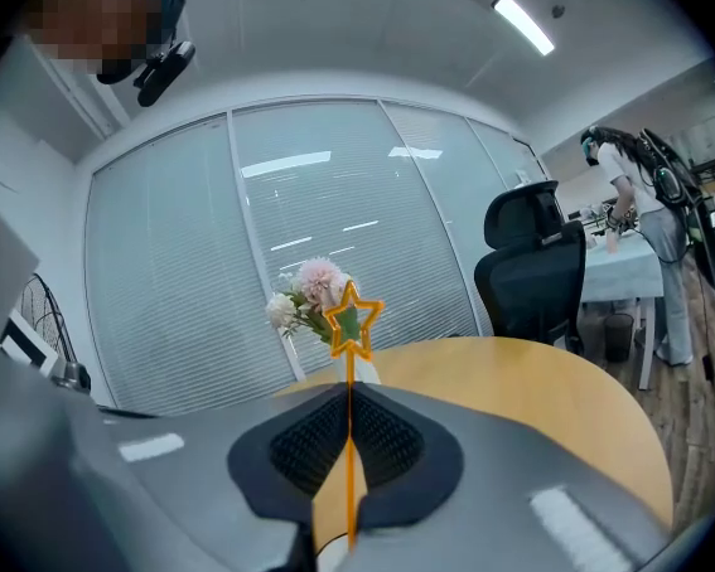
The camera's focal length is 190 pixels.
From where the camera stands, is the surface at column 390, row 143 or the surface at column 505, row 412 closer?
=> the surface at column 505, row 412
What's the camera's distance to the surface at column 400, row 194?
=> 107.1 centimeters
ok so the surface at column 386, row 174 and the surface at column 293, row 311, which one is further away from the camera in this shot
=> the surface at column 386, row 174
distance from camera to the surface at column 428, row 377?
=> 48.5 centimeters
